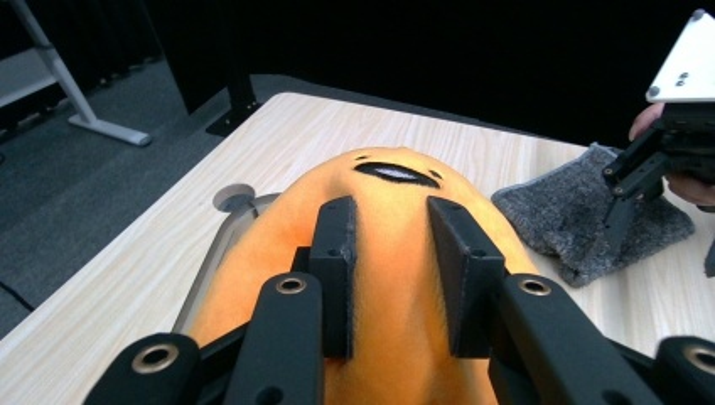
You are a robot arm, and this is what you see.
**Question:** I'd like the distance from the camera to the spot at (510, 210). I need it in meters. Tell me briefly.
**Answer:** Relative to the camera, the spot at (510, 210) sits at a depth of 0.378 meters.

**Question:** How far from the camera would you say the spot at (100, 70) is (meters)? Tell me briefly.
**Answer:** The depth of the spot at (100, 70) is 2.091 meters.

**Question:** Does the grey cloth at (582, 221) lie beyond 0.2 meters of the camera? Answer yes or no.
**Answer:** Yes

